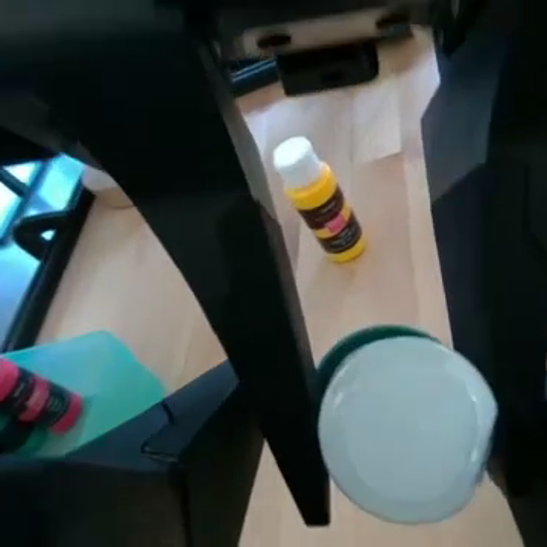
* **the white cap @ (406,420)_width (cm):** 2.6
